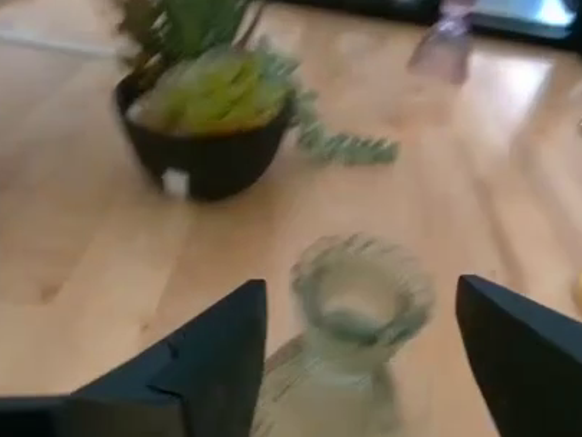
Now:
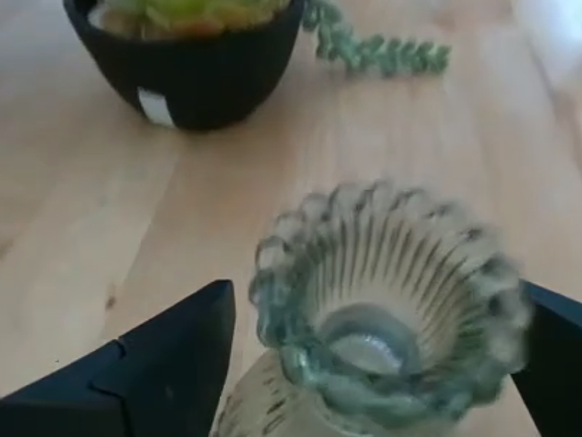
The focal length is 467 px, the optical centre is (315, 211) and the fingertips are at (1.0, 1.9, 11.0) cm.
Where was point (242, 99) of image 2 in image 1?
[243, 178]
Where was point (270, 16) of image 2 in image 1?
[268, 120]
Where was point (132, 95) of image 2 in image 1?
[159, 173]
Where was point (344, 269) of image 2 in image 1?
[337, 286]
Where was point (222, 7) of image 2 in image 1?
[235, 114]
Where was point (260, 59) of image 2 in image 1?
[257, 150]
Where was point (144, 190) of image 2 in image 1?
[165, 245]
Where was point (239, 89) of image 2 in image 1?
[241, 171]
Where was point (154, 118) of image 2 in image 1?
[171, 190]
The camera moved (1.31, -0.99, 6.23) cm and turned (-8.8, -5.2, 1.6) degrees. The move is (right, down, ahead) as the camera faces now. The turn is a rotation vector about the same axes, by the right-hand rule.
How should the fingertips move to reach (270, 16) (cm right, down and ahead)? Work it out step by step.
Match in image 1: (268, 120)
Lens distortion: small
Without the rotation = (268, 120) rotated by (8.8, 5.2, -1.6) degrees = (306, 44)
Shift in x = 306 - 270 = 36 px
Pixels from centre = 306 - 315 = -9 px
Depth = (focal length * move right - pixels from centre * move ahead) / shift = (467 * 1.31 - (-9) * 6.23) / 36 = (611.77 - (-56.07)) / 36 = 667.84 / 36 = 18.6 cm
Right of the camera = (x - centre x) * depth / focal length = (270 - 315) * 18.6 / 467 = -1.8 cm
Down from the camera = (y - centre y) * depth / focal length = (16 - 211) * 18.6 / 467 = -7.8 cm
Offset = (right, down, depth) - fingertips = (-1.8, -7.8, 18.6) - (1.0, 1.9, 11.0) = (-2.8, -9.7, 7.6) cm
Between the fingers? no
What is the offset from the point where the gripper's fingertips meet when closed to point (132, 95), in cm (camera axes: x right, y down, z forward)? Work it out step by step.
Match in image 1: (159, 173)
Lens distortion: small
Without the rotation = (159, 173) rotated by (8.8, 5.2, -1.6) degrees = (200, 105)
Shift in x = 200 - 132 = 68 px
Pixels from centre = 200 - 315 = -115 px
Depth = (focal length * move right - pixels from centre * move ahead) / shift = (467 * 1.31 - (-115) * 6.23) / 68 = (611.77 - (-716.45)) / 68 = 1328.22 / 68 = 19.5 cm
Right of the camera = (x - centre x) * depth / focal length = (132 - 315) * 19.5 / 467 = -7.6 cm
Down from the camera = (y - centre y) * depth / focal length = (95 - 211) * 19.5 / 467 = -4.8 cm
Offset = (right, down, depth) - fingertips = (-7.6, -4.8, 19.5) - (1.0, 1.9, 11.0) = (-8.6, -6.7, 8.5) cm
Between the fingers? no
